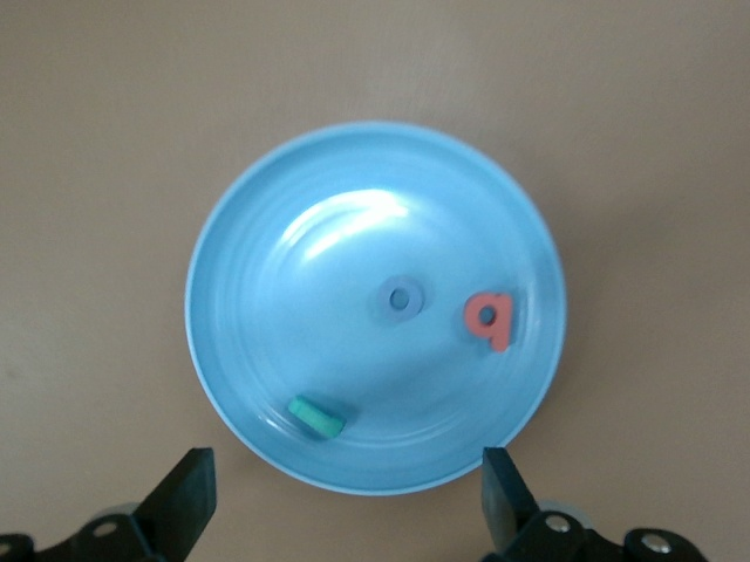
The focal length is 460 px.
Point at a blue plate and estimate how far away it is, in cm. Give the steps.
Position in the image: (268, 246)
Edges: (185, 308), (565, 308)
Apparent size = 565 - 185 = 380 px
Actual size ≈ 19.7 cm
Depth = focal length · actual size / apparent size = 460 · 19.7 / 380 = 23.8 cm
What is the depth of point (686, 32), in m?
0.236
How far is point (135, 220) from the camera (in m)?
0.255
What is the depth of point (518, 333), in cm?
24.8
